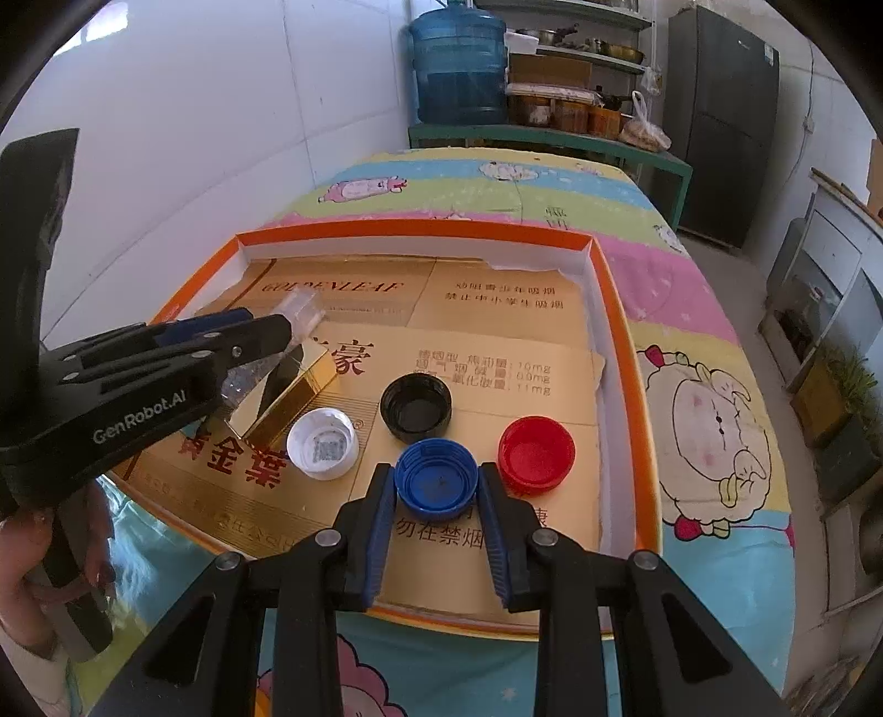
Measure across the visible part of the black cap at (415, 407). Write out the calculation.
Actual span ≈ 3.1 cm
Edge pixels: (381, 416), (451, 398)
Span in the image = √((451 - 381)² + (416 - 398)²) = 72 px
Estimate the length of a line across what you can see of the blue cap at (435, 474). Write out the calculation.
Actual span ≈ 3.1 cm
Edge pixels: (435, 438), (435, 522)
Span in the image = 522 - 438 = 84 px
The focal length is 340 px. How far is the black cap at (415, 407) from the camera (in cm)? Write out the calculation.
Distance = focal length × actual span / span in the image = 340 × 3.1 / 72 = 14.6 cm
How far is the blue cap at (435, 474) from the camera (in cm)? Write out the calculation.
Distance = focal length × actual span / span in the image = 340 × 3.1 / 84 = 12.5 cm
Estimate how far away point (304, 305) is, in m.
0.178
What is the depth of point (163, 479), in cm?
13.7
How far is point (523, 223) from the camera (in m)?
0.289
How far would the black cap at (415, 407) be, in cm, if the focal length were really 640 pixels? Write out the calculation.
Distance = focal length × actual span / span in the image = 640 × 3.1 / 72 = 27.6 cm
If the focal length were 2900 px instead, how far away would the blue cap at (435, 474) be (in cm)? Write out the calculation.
Distance = focal length × actual span / span in the image = 2900 × 3.1 / 84 = 107.0 cm
